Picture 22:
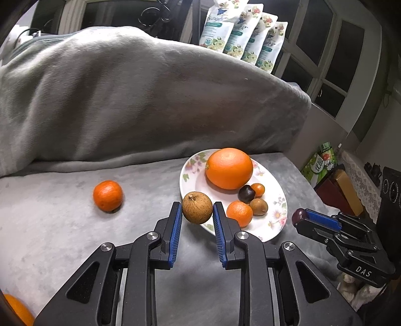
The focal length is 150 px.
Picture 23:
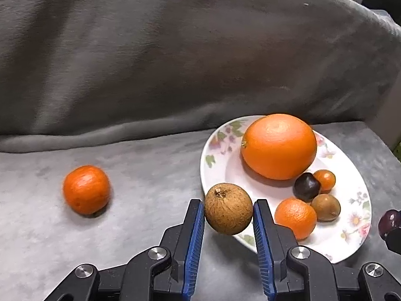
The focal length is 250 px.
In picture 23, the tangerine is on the left.
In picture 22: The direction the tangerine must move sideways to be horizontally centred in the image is right.
